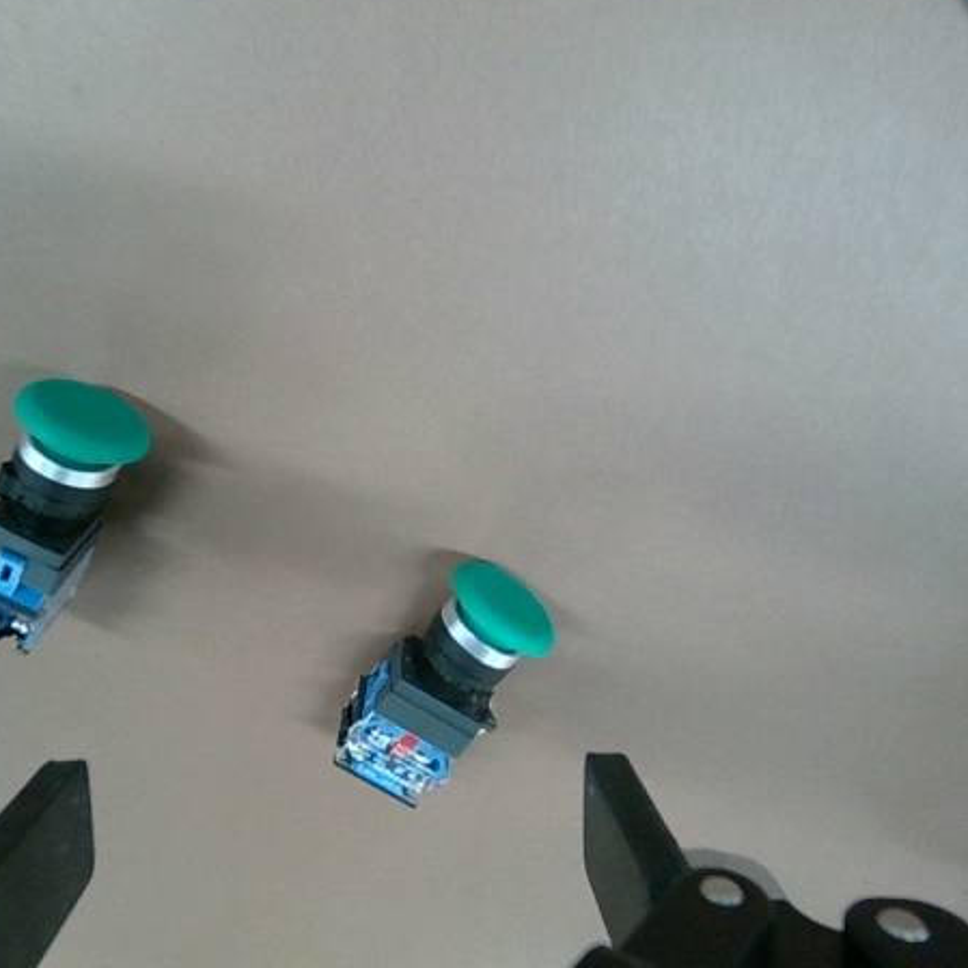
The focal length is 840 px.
Suppose the green-capped button at (501, 611) stays put and the green button at (78, 423) is blown toward it. Would the green button at (78, 423) drift to the right in the photo?

yes

Were the green button at (78, 423) swapped with the green-capped button at (501, 611), would the green button at (78, 423) move toward the right side of the frame?

yes

